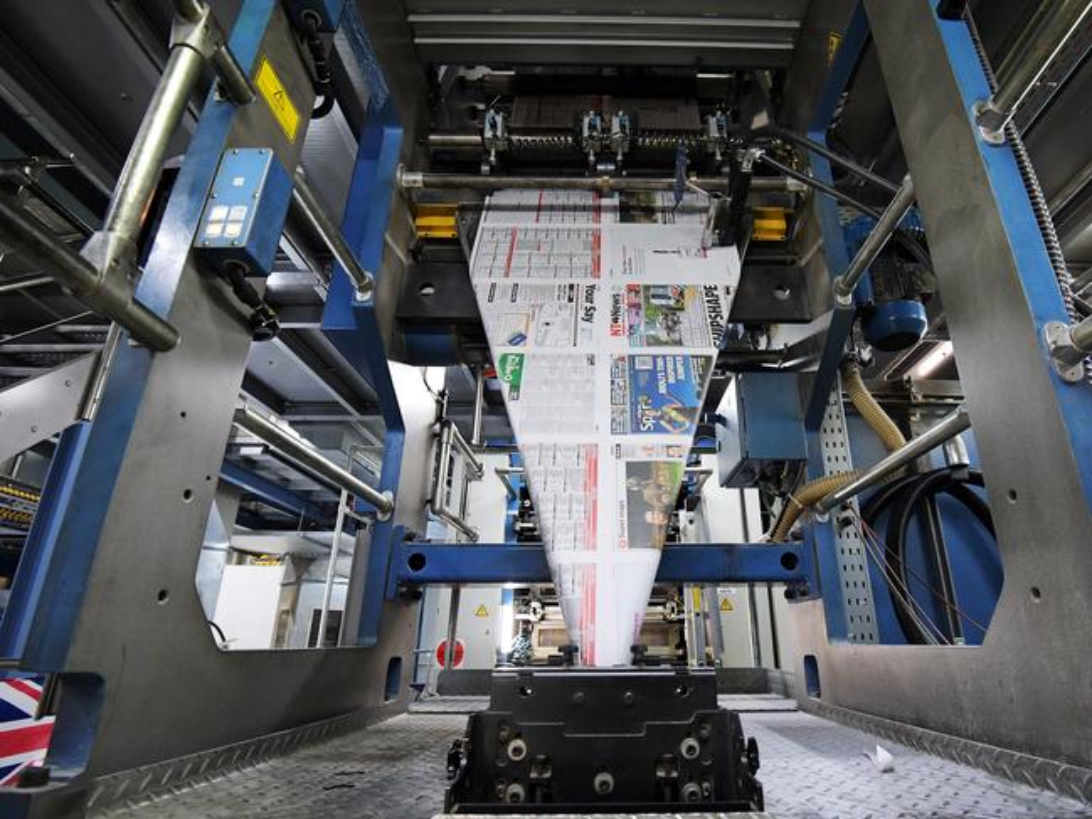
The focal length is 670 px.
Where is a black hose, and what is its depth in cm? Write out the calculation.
Location: (901, 527)
Endpoints: (899, 624), (943, 468)
Span in the image = sqrt((943 - 899)^2 + (624 - 468)^2) = 162 px
Physical span ≈ 49.6 cm
Distance from the camera = focal length * physical span / span in the image = 670 * 49.6 / 162 = 205.1 cm
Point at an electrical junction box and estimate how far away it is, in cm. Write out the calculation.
Location: (244, 211)
Endpoints: (221, 269), (261, 148)
Span in the image = sqrt((261 - 221)^2 + (269 - 148)^2) = 127 px
Physical span ≈ 21.3 cm
Distance from the camera = focal length * physical span / span in the image = 670 * 21.3 / 127 = 112.4 cm
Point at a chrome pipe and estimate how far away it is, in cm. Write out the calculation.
Location: (572, 182)
Endpoints: (397, 179), (795, 185)
Span in the image = sqrt((795 - 397)^2 + (185 - 179)^2) = 398 px
Physical span ≈ 110.4 cm
Distance from the camera = focal length * physical span / span in the image = 670 * 110.4 / 398 = 185.8 cm
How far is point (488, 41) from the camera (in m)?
2.01
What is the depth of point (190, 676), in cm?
102.1
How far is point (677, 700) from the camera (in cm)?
89.0
